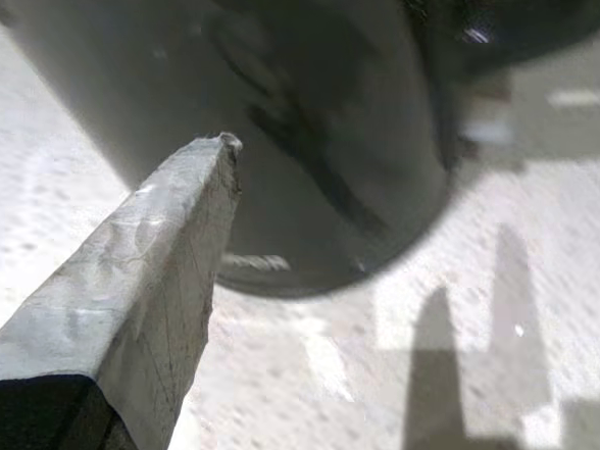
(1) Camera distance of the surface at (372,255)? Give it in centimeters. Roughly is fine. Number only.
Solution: 28
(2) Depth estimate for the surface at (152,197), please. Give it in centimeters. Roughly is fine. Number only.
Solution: 11
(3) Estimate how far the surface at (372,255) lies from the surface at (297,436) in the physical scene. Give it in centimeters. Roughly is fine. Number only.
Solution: 8
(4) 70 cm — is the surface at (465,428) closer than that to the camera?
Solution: Yes.
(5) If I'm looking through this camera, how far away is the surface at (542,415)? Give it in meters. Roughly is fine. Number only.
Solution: 0.26
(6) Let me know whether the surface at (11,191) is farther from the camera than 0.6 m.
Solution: No.
